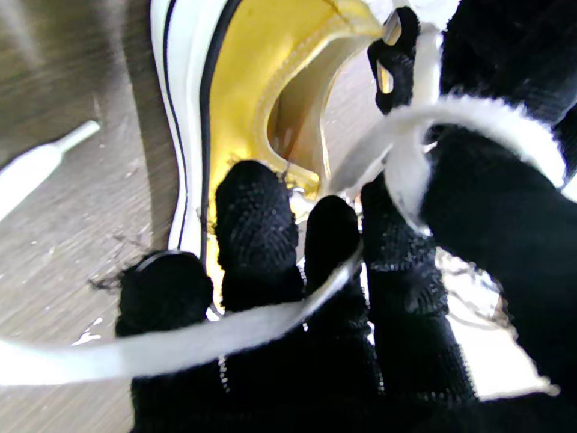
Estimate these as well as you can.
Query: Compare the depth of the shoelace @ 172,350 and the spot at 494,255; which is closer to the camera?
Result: The spot at 494,255
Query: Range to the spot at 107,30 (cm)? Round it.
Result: 11 centimetres
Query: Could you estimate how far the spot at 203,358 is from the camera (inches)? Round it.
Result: 3 inches
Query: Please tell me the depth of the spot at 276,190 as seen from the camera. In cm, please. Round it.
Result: 9 centimetres
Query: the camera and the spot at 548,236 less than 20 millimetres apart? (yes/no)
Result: No
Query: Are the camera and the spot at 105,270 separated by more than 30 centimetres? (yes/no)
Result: No
